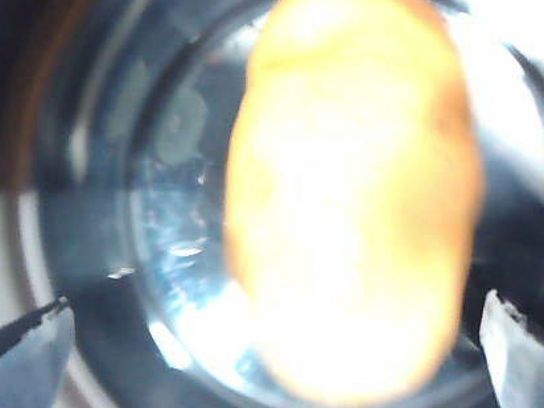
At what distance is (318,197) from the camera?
112mm

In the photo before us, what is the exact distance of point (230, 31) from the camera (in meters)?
0.178

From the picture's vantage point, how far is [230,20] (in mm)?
176

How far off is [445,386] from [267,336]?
0.204ft

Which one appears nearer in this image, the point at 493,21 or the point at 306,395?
the point at 306,395

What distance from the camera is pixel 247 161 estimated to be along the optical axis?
118mm

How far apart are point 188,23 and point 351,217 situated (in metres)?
0.093

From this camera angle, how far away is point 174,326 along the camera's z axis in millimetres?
185

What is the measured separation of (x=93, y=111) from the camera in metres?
0.177

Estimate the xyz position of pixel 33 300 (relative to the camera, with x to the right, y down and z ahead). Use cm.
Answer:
(-6.8, 2.8, 17.4)

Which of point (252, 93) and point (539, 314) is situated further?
point (539, 314)

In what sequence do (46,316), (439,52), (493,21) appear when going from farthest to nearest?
1. (493,21)
2. (439,52)
3. (46,316)

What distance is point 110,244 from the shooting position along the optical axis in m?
0.185

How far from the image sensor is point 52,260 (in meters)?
0.178

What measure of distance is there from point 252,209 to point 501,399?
5.8 centimetres

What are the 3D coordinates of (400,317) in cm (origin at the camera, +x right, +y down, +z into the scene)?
(2.4, 2.2, 11.3)

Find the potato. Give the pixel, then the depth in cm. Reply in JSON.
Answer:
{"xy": [354, 189], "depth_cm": 11.2}
